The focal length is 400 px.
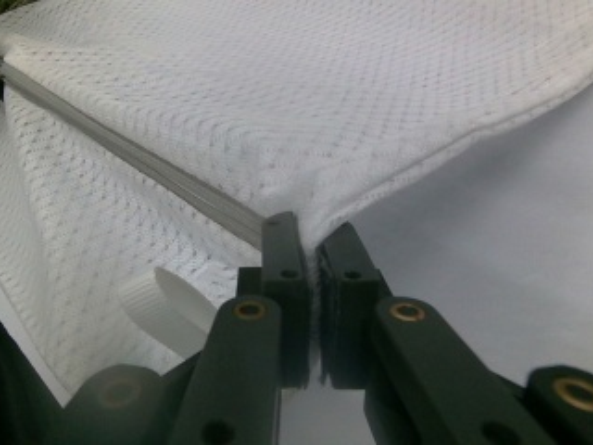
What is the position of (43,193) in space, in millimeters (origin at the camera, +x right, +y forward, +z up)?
(-117, 178, 13)

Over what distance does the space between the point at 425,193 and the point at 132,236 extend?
0.123 meters

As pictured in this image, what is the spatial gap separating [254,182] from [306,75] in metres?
0.106

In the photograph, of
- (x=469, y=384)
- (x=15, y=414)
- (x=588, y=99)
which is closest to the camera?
(x=469, y=384)

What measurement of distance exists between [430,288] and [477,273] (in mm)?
18

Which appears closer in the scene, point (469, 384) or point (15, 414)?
point (469, 384)

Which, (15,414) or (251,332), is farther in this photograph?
(15,414)

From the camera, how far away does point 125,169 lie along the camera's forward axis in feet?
0.557

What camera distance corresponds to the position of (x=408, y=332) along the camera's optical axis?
2.57 inches

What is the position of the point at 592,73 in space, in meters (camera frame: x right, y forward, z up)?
(0.130, 0.186, 0.066)

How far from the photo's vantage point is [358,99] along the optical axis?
0.621 ft

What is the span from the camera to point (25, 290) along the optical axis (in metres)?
0.182

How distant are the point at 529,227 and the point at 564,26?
115mm

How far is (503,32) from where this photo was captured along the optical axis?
21.2cm

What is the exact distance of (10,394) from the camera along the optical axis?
24.0 centimetres

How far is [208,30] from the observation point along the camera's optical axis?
259 mm

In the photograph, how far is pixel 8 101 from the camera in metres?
0.210

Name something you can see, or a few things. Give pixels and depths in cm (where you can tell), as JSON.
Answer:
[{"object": "white loop tag", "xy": [164, 310]}, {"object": "zipper", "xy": [126, 152], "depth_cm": 16.9}, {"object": "mesh", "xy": [293, 93]}]
